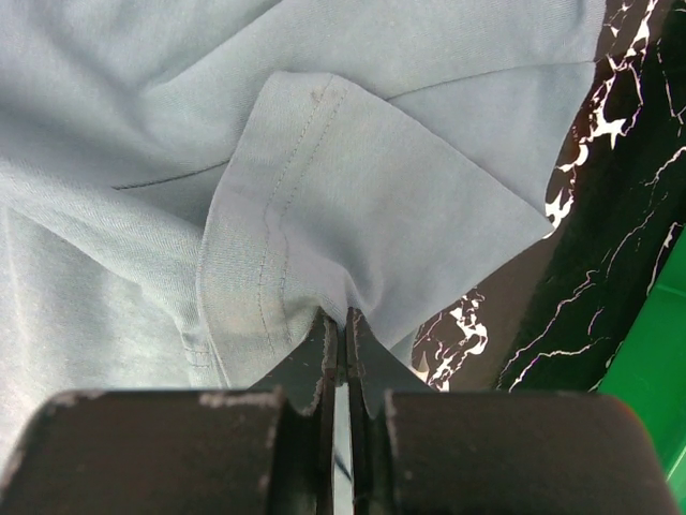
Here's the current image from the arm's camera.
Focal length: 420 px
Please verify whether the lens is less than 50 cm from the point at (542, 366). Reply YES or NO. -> YES
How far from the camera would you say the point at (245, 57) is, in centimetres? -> 14.8 cm
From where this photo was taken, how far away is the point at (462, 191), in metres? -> 0.182 m
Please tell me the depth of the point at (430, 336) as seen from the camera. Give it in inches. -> 8.4 in
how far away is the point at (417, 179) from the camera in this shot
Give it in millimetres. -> 174 mm
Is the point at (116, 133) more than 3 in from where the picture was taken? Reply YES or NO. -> YES
